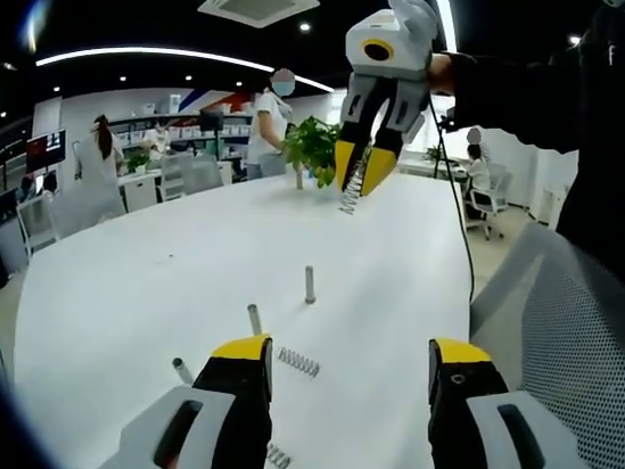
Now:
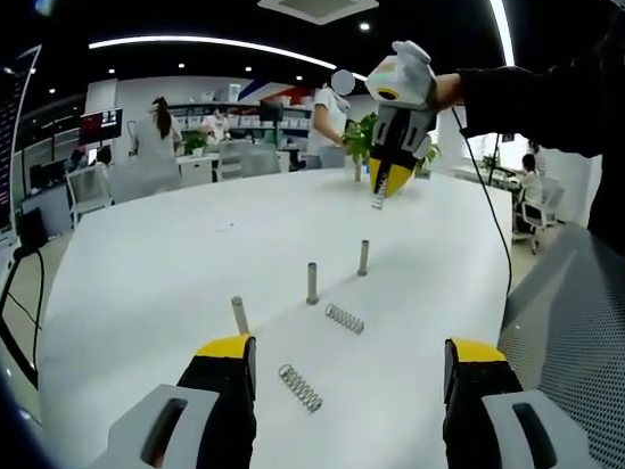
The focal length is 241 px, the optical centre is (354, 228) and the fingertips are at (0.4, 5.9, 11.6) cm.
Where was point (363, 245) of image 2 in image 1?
[307, 271]
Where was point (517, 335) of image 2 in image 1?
[487, 345]
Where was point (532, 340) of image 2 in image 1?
[505, 351]
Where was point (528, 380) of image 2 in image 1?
[510, 384]
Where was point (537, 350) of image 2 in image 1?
[512, 361]
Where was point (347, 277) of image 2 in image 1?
[297, 306]
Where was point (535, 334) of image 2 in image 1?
[507, 344]
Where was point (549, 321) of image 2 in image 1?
[521, 330]
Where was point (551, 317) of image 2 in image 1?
[523, 325]
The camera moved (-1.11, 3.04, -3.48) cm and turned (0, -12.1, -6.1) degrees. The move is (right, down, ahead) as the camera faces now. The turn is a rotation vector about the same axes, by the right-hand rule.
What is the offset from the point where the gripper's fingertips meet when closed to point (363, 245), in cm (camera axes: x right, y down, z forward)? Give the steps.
Same point in image 1: (307, 271)
Lens distortion: small
Corrected for the turn = (307, 271) rotated by (0, 12.1, 6.1) degrees = (354, 268)
Disparity in y = 268 - 245 = 23 px
Pixels from centre = 268 - 228 = 40 px
Depth = (focal length * move down - pixels from centre * move ahead) / disparity = (241 * 3.04 - 40 * (-3.48)) / 23 = (732.64 - (-139.2)) / 23 = 871.84 / 23 = 37.9 cm
Right of the camera = (x - centre x) * depth / focal length = (363 - 354) * 37.9 / 241 = 1.4 cm
Down from the camera = (y - centre y) * depth / focal length = (245 - 228) * 37.9 / 241 = 2.7 cm
Offset = (right, down, depth) - fingertips = (1.4, 2.7, 37.9) - (0.4, 5.9, 11.6) = (1.0, -3.2, 26.3) cm
Between the fingers? no
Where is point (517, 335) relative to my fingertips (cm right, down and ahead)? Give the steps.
Same point in image 1: (487, 345)
Lens distortion: too large to triangulate
Estimated depth ≈ 24.6 cm
Right of the camera ≈ 21.9 cm
Down from the camera ≈ 14.3 cm
Offset = (right, down, depth) - fingertips = (21.9, 14.3, 24.6) - (0.4, 5.9, 11.6) = (21.5, 8.4, 13.0) cm
Between the fingers? no
